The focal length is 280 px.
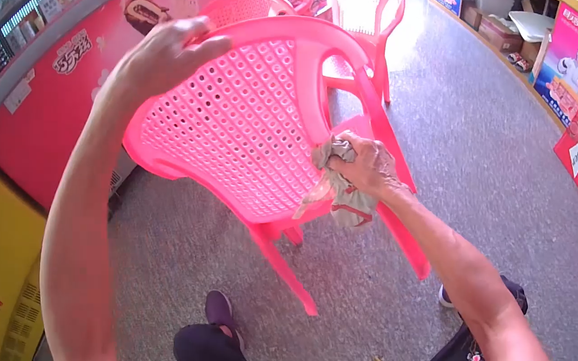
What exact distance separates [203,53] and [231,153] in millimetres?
181

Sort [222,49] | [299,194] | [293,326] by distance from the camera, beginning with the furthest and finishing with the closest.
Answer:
[293,326], [299,194], [222,49]

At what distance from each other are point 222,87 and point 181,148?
0.422 feet

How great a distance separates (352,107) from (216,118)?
1.084 metres

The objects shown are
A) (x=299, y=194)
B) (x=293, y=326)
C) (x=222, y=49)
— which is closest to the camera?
(x=222, y=49)

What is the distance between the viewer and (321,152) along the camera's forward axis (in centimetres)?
41.7

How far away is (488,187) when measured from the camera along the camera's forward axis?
2.931ft

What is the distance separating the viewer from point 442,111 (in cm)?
115.4

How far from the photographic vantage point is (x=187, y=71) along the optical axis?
0.230 meters

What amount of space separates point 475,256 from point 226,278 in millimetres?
849

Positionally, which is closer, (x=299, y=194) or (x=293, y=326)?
(x=299, y=194)

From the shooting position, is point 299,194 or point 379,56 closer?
point 299,194

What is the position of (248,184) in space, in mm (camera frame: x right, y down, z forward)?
(-66, 6, 450)

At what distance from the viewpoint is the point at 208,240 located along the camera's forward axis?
3.382ft

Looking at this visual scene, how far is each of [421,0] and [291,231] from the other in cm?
259.1

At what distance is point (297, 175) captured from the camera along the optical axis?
1.447 feet

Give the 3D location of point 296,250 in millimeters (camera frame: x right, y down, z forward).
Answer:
(24, 243, 948)

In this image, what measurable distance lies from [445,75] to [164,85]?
1539mm

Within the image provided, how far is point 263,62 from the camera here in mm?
314

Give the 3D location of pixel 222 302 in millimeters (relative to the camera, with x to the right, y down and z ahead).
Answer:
(-223, 391, 813)

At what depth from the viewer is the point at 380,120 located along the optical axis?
65.9 cm

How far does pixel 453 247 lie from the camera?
28.4 cm
